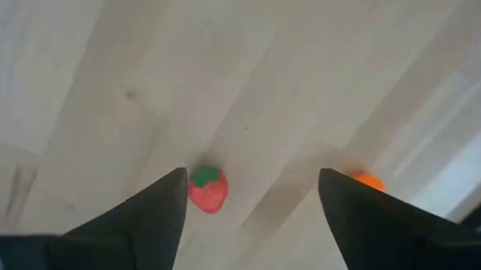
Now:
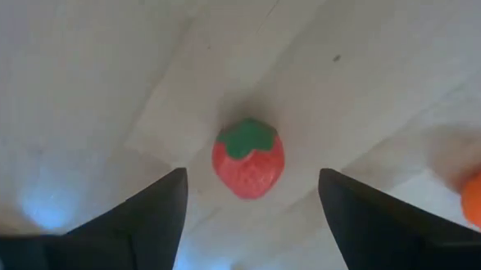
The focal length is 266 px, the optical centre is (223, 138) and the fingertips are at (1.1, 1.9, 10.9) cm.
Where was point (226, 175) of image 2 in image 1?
[195, 198]
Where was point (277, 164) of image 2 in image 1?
[224, 189]
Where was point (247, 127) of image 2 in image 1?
[204, 169]
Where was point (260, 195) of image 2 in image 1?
[216, 209]
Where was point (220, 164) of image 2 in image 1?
[191, 192]
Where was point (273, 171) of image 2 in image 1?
[222, 193]
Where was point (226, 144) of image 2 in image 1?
[194, 180]
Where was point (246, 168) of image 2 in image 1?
[205, 193]
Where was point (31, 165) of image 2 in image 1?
[66, 216]
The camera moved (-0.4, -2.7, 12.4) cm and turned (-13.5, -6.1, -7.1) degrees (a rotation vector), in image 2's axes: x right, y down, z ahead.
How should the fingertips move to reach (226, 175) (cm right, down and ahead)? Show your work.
In image 1: (195, 198)
Lens distortion: small
With the camera's turn undone = (195, 198) rotated by (13.5, 6.1, 7.1) degrees = (221, 132)
Disparity in y = 132 - 175 = -43 px
Pixels from centre = 132 - 138 = -6 px
Depth = (focal length * move down - pixels from centre * move ahead) / disparity = (266 * (-2.7) - (-6) * 12.4) / (-43) = (-718.2 - (-74.4)) / (-43) = -643.8 / (-43) = 15.0 cm
Right of the camera = (x - centre x) * depth / focal length = (226 - 223) * 15.0 / 266 = 0.2 cm
Down from the camera = (y - centre y) * depth / focal length = (175 - 138) * 15.0 / 266 = 2.1 cm
From the fingertips = (right, down, depth) - fingertips = (0.2, 2.1, 15.0) - (1.1, 1.9, 10.9) = (-0.9, 0.2, 4.1) cm
Between the fingers? no
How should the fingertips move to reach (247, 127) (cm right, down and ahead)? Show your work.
In image 1: (204, 169)
Lens distortion: small
With the camera's turn undone = (204, 169) rotated by (13.5, 6.1, 7.1) degrees = (233, 105)
Disparity in y = 105 - 127 = -22 px
Pixels from centre = 105 - 138 = -33 px
Depth = (focal length * move down - pixels from centre * move ahead) / disparity = (266 * (-2.7) - (-33) * 12.4) / (-22) = (-718.2 - (-409.2)) / (-22) = -309 / (-22) = 14.0 cm
Right of the camera = (x - centre x) * depth / focal length = (247 - 223) * 14.0 / 266 = 1.3 cm
Down from the camera = (y - centre y) * depth / focal length = (127 - 138) * 14.0 / 266 = -0.6 cm
From the fingertips = (right, down, depth) - fingertips = (1.3, -0.6, 14.0) - (1.1, 1.9, 10.9) = (0.2, -2.5, 3.1) cm
Between the fingers? no
